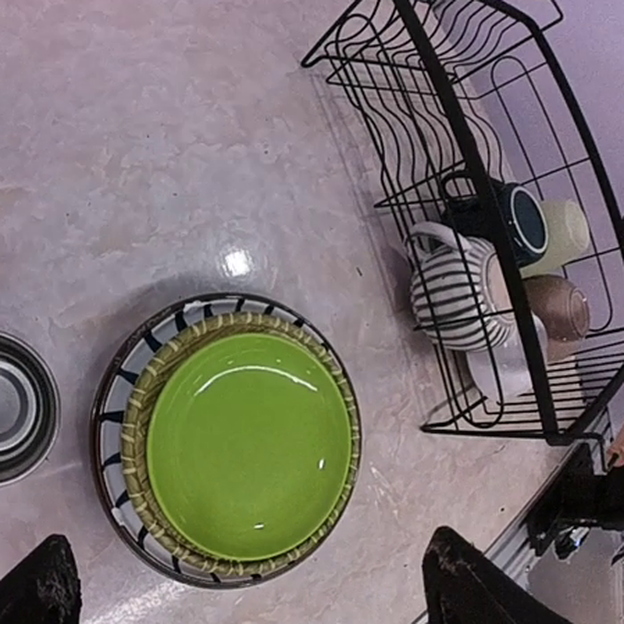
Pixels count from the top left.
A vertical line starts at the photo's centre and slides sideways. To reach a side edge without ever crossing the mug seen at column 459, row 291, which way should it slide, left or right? left
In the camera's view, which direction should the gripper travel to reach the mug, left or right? right
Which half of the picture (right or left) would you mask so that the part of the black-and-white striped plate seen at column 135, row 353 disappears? left
